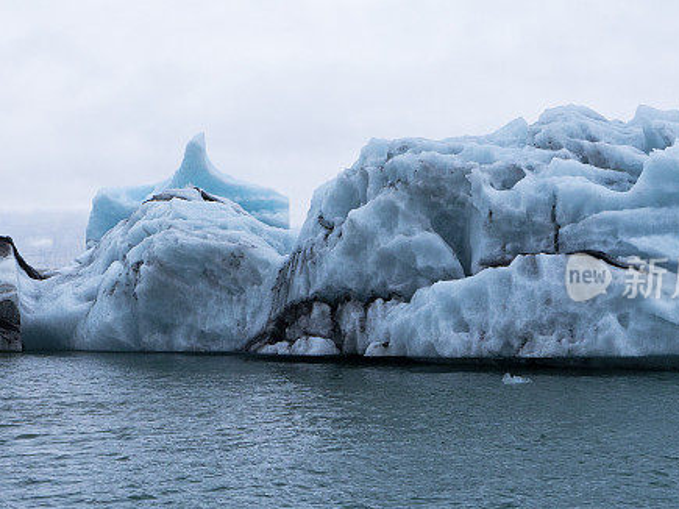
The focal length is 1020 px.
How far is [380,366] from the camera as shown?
105ft

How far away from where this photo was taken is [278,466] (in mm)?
16927

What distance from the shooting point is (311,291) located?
33915 millimetres

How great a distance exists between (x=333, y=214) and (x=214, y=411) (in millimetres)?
12956

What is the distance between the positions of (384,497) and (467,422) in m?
6.47

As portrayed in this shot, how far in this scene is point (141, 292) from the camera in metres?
36.9

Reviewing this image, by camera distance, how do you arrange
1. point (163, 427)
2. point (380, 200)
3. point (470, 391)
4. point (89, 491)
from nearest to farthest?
point (89, 491), point (163, 427), point (470, 391), point (380, 200)

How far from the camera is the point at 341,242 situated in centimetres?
3250

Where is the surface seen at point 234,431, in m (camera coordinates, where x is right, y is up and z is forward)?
(-2.09, -3.53, 20.24)

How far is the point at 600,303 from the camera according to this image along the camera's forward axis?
2792 cm

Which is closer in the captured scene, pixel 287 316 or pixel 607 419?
pixel 607 419

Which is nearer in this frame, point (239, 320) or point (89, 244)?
point (239, 320)

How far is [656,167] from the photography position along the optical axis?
94.4 ft

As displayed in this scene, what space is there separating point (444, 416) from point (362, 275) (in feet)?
37.4

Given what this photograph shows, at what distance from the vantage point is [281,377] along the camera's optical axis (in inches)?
1163

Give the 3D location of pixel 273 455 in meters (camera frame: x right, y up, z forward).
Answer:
(-1.15, -3.53, 17.86)

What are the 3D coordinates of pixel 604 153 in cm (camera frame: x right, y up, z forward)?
(828, 314, 3251)

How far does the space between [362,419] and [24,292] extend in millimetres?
23482

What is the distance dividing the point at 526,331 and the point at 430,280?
4.03 m

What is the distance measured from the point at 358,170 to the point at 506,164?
5.14 m

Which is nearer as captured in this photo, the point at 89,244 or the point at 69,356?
the point at 69,356

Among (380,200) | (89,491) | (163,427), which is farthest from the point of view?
(380,200)

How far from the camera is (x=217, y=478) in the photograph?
16.0 meters
